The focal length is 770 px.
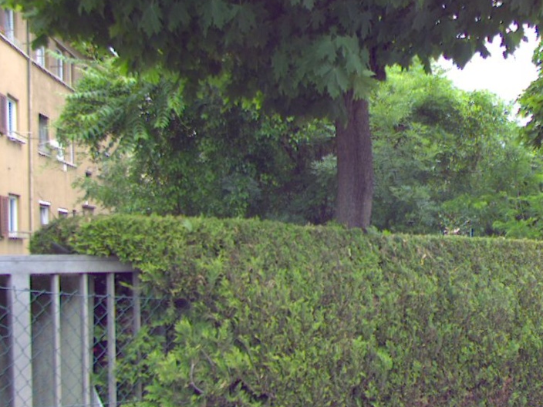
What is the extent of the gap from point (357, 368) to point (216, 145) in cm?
876

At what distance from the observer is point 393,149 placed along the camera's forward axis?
13.0m

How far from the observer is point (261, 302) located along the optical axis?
3847 mm

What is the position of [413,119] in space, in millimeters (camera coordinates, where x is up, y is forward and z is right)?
(1313, 12556, 2327)

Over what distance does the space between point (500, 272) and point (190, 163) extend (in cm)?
855

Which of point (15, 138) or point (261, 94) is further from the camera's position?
point (15, 138)

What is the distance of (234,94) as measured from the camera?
5116mm

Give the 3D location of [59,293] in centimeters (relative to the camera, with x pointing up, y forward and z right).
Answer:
(-40, 355, -97)

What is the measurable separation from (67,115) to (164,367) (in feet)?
33.8

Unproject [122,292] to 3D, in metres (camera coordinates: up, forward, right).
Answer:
(-0.42, 3.76, -0.73)

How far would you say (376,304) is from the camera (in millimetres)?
4407

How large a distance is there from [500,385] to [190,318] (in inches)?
101

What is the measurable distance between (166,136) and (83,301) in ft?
30.7

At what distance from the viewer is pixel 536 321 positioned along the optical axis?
5.49m

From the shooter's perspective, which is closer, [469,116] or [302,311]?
[302,311]

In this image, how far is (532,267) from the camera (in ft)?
18.2

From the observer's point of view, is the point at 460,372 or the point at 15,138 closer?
the point at 460,372

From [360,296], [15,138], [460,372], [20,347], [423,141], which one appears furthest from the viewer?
[15,138]

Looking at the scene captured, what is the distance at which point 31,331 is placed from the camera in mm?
3342

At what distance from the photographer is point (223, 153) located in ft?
43.2

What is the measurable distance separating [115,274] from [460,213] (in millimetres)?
9254

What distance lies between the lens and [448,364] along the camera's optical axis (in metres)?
4.82

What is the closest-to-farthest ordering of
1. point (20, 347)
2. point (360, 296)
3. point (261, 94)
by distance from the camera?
point (20, 347), point (360, 296), point (261, 94)
